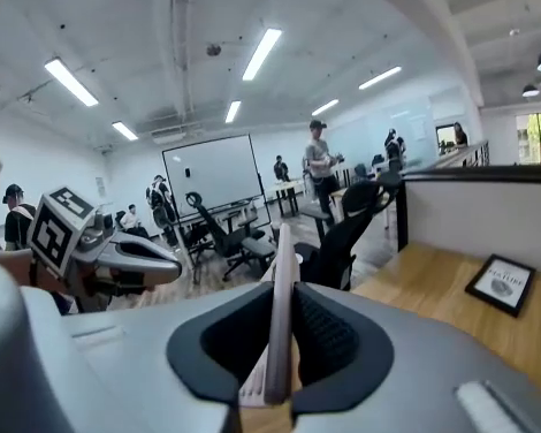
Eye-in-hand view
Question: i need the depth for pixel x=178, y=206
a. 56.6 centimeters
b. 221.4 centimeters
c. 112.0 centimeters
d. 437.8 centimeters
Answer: b. 221.4 centimeters

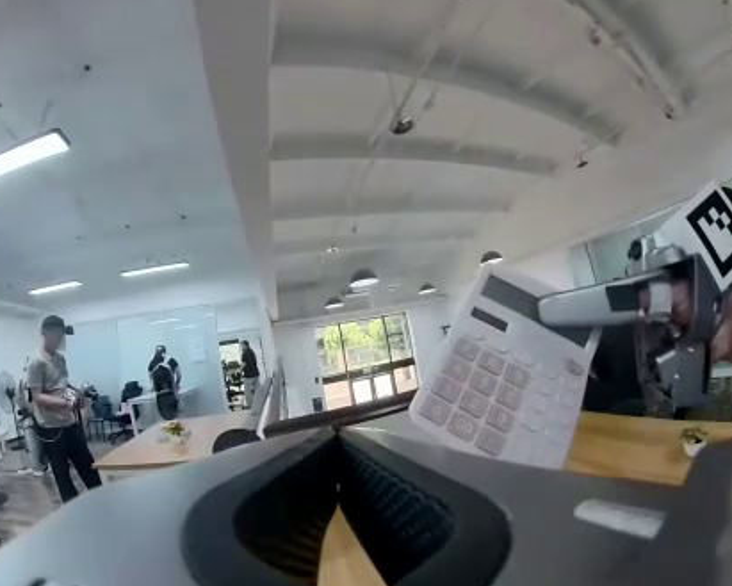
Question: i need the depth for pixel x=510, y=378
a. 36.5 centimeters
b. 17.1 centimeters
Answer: b. 17.1 centimeters

